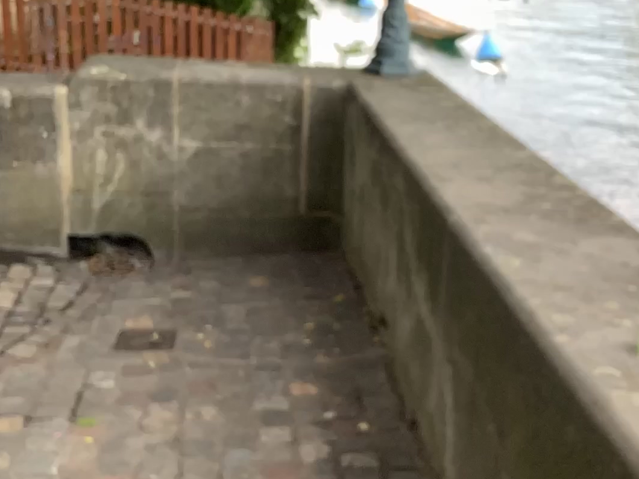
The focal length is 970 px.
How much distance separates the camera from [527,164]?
9.69 ft

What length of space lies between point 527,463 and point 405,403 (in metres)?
1.22

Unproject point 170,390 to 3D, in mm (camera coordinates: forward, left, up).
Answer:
(3032, 463, -469)

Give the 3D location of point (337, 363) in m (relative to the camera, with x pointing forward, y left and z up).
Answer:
(3.28, -0.06, -0.42)

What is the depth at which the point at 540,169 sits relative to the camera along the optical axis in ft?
9.52

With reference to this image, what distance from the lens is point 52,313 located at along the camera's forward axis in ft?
12.0

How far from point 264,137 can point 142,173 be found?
555mm

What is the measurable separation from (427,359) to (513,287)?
75cm

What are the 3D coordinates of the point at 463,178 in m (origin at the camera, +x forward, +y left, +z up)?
(2.67, -0.40, 0.17)

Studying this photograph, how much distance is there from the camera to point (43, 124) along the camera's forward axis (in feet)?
13.5

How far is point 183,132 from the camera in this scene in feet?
13.9

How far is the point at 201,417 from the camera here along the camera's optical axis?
286 centimetres

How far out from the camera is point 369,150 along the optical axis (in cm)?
356

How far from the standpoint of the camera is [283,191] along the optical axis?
4356mm

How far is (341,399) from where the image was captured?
3011 millimetres
